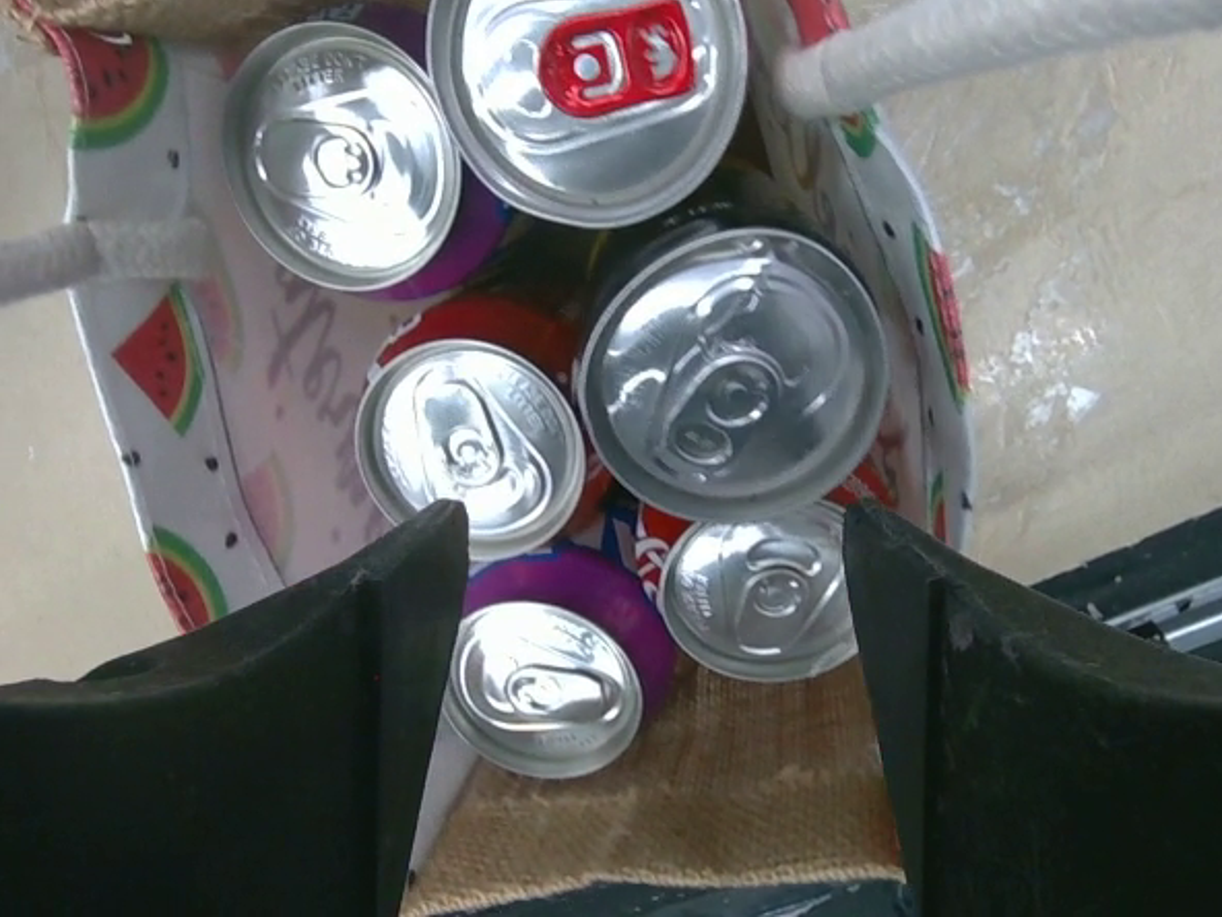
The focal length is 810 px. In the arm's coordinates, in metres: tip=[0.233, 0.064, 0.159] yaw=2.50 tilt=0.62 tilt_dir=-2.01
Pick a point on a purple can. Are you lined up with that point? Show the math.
Purple can: pixel (572, 577)
Going straight down, the gripper lands at: (659, 508)
Error right in the image ≈ -0.028 m
Error up in the image ≈ -0.035 m
Image right, in the arm's axes = (cos(yaw), sin(yaw)) = (cos(2.50), sin(2.50)) = (-0.801, 0.598)
Image up, in the arm's axes = (-sin(yaw), cos(yaw)) = (-0.598, -0.801)
Move = error right * image right + error up * image up = -0.028 * (-0.801, 0.598) + (-0.035) * (-0.598, -0.801) = (0.043, 0.011) m
Goal = tip + move = (0.233, 0.064) + (0.043, 0.011) = (0.276, 0.075) m
Distance to move = sqrt(0.043^2 + 0.011^2) = 0.044 m
Lined up (within 0.02 m)? 0.044 >= 0.02, so no
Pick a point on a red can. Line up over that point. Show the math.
Red can: pixel (494, 319)
Going straight down, the gripper lands at: (659, 508)
Error right in the image ≈ -0.042 m
Error up in the image ≈ 0.030 m
Image right, in the arm's axes = (cos(yaw), sin(yaw)) = (cos(2.50), sin(2.50)) = (-0.801, 0.598)
Image up, in the arm's axes = (-sin(yaw), cos(yaw)) = (-0.598, -0.801)
Move = error right * image right + error up * image up = -0.042 * (-0.801, 0.598) + 0.030 * (-0.598, -0.801) = (0.016, -0.049) m
Goal = tip + move = (0.233, 0.064) + (0.016, -0.049) = (0.249, 0.015) m
Distance to move = sqrt(0.016^2 + (-0.049)^2) = 0.052 m
Already lined up (within 0.02 m)? 0.052 >= 0.02, so no
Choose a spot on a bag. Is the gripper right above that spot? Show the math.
Bag: pixel (228, 364)
Going straight down, the gripper lands at: (659, 508)
Error right in the image ≈ -0.103 m
Error up in the image ≈ 0.021 m
Image right, in the arm's axes = (cos(yaw), sin(yaw)) = (cos(2.50), sin(2.50)) = (-0.801, 0.598)
Image up, in the arm's axes = (-sin(yaw), cos(yaw)) = (-0.598, -0.801)
Move = error right * image right + error up * image up = -0.103 * (-0.801, 0.598) + 0.021 * (-0.598, -0.801) = (0.070, -0.078) m
Goal = tip + move = (0.233, 0.064) + (0.070, -0.078) = (0.303, -0.014) m
Distance to move = sqrt(0.070^2 + (-0.078)^2) = 0.105 m
Lined up (within 0.02 m)? 0.105 >= 0.02, so no
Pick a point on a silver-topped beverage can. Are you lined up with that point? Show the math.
Silver-topped beverage can: pixel (591, 44)
Going straight down, the gripper lands at: (659, 508)
Error right in the image ≈ -0.010 m
Error up in the image ≈ 0.081 m
Image right, in the arm's axes = (cos(yaw), sin(yaw)) = (cos(2.50), sin(2.50)) = (-0.801, 0.598)
Image up, in the arm's axes = (-sin(yaw), cos(yaw)) = (-0.598, -0.801)
Move = error right * image right + error up * image up = -0.010 * (-0.801, 0.598) + 0.081 * (-0.598, -0.801) = (-0.040, -0.071) m
Goal = tip + move = (0.233, 0.064) + (-0.040, -0.071) = (0.193, -0.007) m
Distance to move = sqrt((-0.040)^2 + (-0.071)^2) = 0.081 m
Lined up (within 0.02 m)? 0.081 >= 0.02, so no
